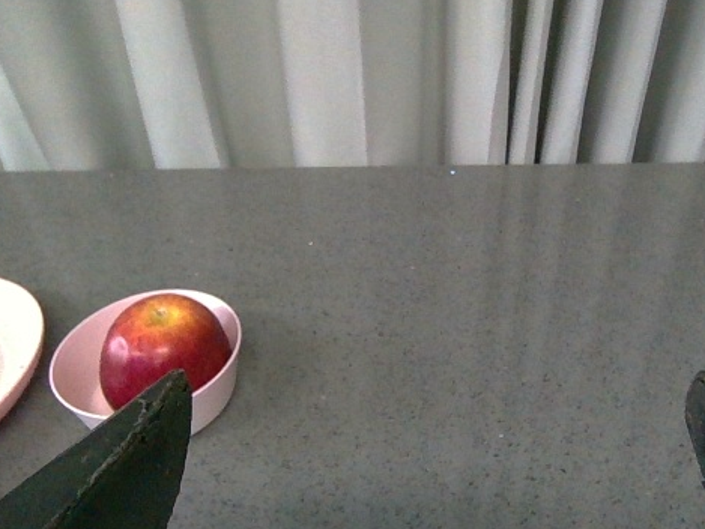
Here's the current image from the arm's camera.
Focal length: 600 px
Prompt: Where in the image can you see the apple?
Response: (166, 344)

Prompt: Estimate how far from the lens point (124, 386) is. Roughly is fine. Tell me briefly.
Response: Looks like 15 inches.

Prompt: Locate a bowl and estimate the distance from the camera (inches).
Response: (217, 389), 15 inches

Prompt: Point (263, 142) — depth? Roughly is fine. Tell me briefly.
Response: 29 inches from the camera.

